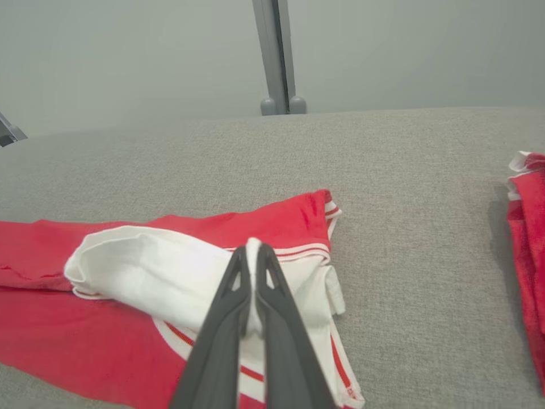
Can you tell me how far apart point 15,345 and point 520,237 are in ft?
1.162

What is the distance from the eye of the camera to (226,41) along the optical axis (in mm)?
618

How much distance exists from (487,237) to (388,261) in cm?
7.5

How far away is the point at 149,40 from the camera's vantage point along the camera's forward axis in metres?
0.645

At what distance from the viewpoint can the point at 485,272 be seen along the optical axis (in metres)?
0.192

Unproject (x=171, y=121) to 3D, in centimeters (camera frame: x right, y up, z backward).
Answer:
(-28.7, 23.4, -78.2)

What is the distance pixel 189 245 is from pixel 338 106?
2.023 feet

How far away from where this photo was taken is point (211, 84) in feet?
2.264

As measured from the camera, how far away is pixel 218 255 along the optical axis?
0.123 metres

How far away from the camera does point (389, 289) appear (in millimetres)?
191

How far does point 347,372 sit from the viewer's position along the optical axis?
0.154m

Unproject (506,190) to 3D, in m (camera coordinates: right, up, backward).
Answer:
(0.190, 0.011, -0.240)

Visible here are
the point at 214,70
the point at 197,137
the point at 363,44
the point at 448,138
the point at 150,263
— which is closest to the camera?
the point at 150,263

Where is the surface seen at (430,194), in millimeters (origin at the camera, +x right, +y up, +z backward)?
(132, 8, -246)

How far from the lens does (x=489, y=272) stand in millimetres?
191

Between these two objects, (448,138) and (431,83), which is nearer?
(448,138)

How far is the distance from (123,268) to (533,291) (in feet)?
0.743

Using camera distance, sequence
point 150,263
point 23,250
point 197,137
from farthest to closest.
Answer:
point 197,137 > point 23,250 > point 150,263

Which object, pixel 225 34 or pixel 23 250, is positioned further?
pixel 225 34

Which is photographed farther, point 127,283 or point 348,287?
point 348,287

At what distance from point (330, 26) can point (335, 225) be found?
1.610 feet

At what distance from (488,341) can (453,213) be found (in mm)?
100

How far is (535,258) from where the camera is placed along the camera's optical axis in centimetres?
16.9
